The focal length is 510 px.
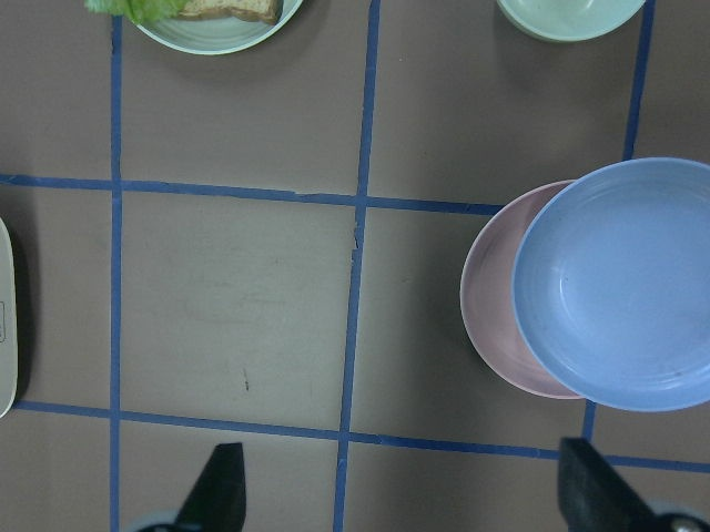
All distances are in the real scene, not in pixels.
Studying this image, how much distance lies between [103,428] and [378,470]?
29.2 centimetres

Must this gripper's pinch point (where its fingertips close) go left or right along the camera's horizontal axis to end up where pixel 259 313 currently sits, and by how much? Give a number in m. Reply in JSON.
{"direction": "left", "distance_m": 0.111}

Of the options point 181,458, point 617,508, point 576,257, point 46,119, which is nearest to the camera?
point 617,508

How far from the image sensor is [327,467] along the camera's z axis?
1.742 ft

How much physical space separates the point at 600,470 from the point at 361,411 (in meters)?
0.411

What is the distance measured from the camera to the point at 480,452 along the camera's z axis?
20.42 inches

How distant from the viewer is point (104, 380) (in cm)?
53.3

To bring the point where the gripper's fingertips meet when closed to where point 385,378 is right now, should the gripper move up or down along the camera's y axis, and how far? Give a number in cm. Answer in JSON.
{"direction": "down", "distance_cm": 5.3}

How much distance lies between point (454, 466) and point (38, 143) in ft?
1.717

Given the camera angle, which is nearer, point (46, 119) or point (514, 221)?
point (514, 221)

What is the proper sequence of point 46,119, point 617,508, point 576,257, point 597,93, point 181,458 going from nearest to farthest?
1. point 617,508
2. point 576,257
3. point 597,93
4. point 46,119
5. point 181,458

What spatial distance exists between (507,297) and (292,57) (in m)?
0.301

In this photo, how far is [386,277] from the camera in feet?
1.639

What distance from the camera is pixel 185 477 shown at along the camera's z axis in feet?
1.779

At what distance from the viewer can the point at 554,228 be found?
1.401 feet

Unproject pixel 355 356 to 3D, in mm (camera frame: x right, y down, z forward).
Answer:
(-2, 88, 513)

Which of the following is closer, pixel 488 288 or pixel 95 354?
pixel 488 288

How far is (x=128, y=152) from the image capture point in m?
0.498

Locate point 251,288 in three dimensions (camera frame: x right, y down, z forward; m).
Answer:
(-0.105, 0.020, 0.509)

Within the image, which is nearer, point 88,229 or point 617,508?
point 617,508

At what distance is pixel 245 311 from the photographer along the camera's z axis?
0.513 meters

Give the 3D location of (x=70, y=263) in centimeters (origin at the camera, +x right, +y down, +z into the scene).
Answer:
(-28.9, -0.5, 51.8)

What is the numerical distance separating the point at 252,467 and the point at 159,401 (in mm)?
118

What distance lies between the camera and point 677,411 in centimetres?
49.9

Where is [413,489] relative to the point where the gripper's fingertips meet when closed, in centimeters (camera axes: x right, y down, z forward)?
(4.4, 17.0, 36.8)

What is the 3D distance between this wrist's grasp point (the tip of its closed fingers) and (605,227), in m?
0.341

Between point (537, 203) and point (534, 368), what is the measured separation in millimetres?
157
